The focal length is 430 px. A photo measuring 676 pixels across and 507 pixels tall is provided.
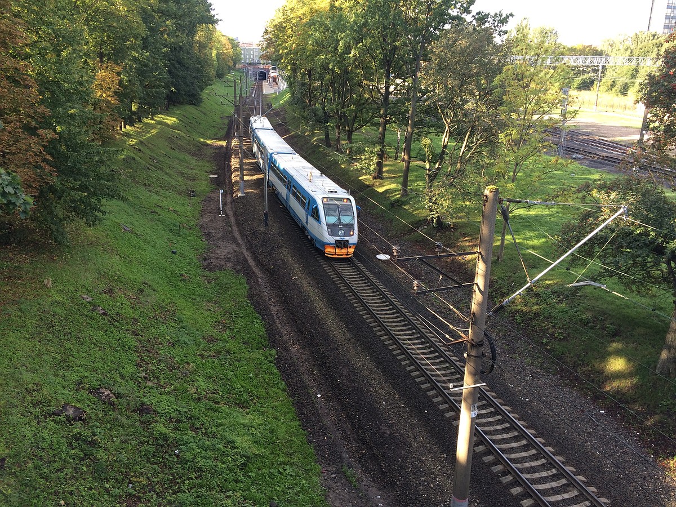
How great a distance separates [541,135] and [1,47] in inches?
814

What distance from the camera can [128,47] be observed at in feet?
116

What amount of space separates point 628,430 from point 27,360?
686 inches

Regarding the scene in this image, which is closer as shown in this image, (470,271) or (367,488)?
(367,488)

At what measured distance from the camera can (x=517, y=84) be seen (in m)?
19.4

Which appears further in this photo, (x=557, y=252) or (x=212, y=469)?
(x=557, y=252)

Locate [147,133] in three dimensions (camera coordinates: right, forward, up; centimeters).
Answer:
(-1930, 4381, 1212)

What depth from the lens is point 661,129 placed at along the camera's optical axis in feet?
47.8

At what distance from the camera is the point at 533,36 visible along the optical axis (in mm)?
18859

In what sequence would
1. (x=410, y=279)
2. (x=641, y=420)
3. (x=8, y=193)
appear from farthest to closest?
(x=410, y=279), (x=641, y=420), (x=8, y=193)

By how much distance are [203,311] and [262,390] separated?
5.72m

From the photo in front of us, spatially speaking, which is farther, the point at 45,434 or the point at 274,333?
the point at 274,333

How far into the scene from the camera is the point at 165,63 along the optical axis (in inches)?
2057

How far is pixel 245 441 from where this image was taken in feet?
38.9

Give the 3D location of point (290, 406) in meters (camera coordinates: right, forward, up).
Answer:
(-1.48, 13.65, -4.82)

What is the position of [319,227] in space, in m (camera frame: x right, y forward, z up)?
(-1.00, 23.75, 1.41)

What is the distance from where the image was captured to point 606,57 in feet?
209

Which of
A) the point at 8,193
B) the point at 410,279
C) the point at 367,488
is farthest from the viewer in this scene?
the point at 410,279

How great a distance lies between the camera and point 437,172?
90.3ft

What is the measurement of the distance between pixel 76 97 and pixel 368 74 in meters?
22.8

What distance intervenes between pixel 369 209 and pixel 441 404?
2170 centimetres

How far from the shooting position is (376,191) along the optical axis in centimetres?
3578

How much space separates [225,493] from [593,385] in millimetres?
11823
